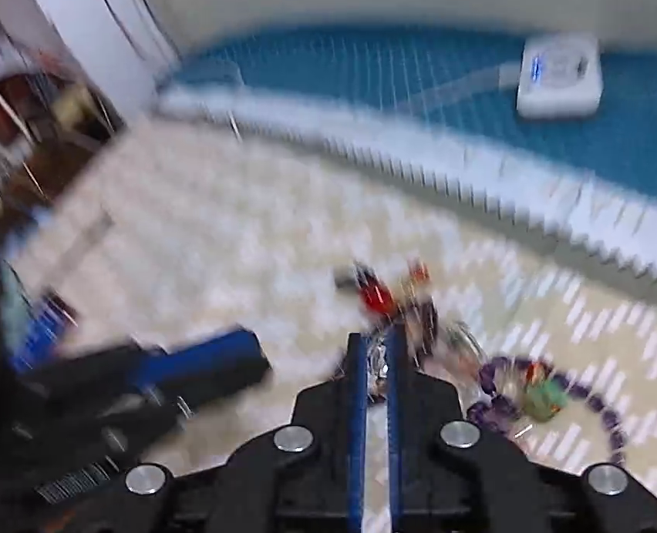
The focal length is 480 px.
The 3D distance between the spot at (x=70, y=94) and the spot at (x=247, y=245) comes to 55.6cm.
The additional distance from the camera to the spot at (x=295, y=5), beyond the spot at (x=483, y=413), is 28.2cm.
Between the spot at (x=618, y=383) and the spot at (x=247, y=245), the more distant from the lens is the spot at (x=247, y=245).
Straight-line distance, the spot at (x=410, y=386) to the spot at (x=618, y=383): 14.0cm.
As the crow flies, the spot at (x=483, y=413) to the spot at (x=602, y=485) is 14.6cm.
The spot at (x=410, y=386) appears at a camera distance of 9.8cm.
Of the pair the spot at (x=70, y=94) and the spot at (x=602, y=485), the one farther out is the spot at (x=70, y=94).
